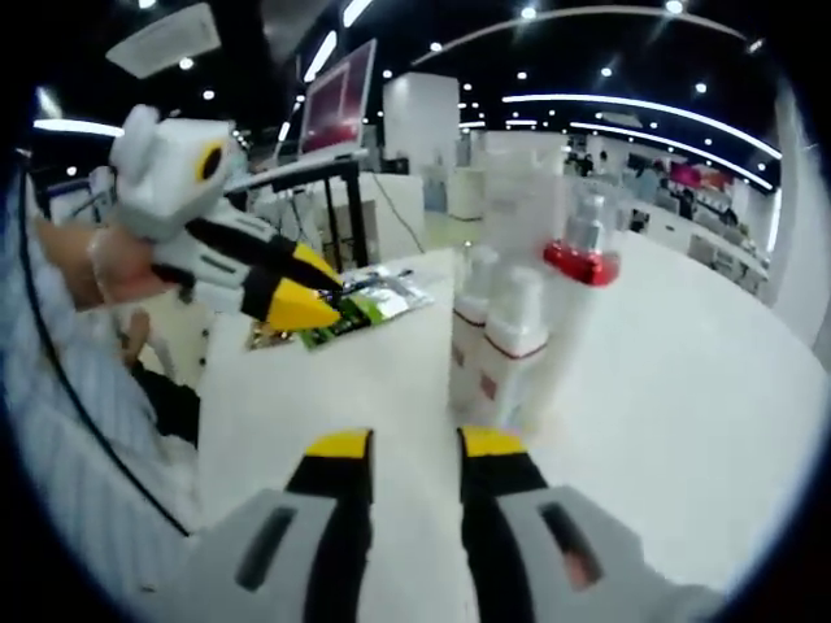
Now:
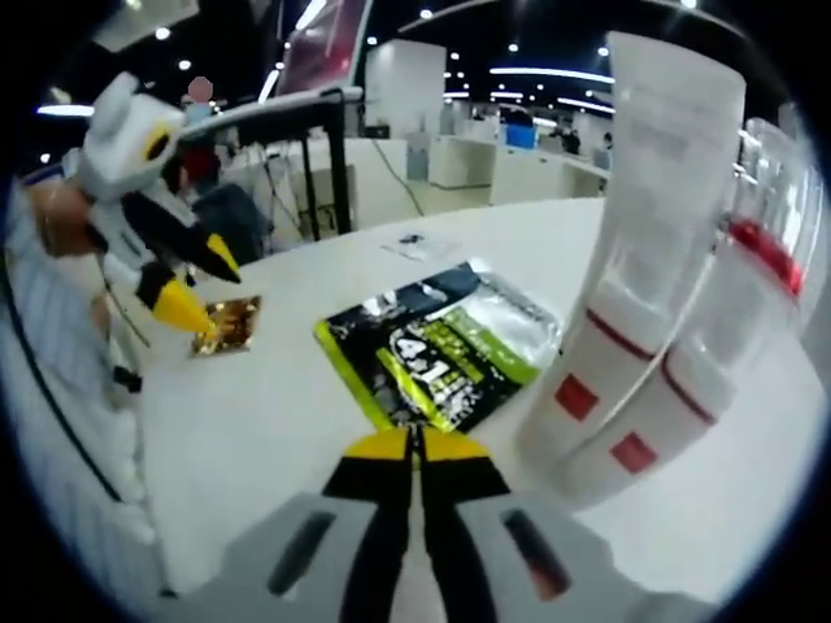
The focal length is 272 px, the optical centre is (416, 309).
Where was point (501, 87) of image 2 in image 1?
[515, 115]
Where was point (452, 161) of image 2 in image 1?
[468, 193]
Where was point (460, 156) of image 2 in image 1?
[475, 188]
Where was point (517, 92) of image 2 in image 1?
[531, 119]
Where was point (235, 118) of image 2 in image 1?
[270, 178]
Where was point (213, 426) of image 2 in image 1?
[260, 387]
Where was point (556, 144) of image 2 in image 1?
[570, 170]
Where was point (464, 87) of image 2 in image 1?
[479, 117]
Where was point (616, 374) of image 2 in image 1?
[464, 339]
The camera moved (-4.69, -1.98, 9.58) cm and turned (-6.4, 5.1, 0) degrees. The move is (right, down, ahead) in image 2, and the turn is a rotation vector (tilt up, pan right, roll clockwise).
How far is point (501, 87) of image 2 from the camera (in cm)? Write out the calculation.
In image 1: (515, 115)
Lens distortion: too large to triangulate
Depth by eye: about 383.2 cm
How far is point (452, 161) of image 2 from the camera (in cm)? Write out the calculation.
In image 1: (468, 193)
Lens distortion: too large to triangulate
Depth by eye: about 294.8 cm
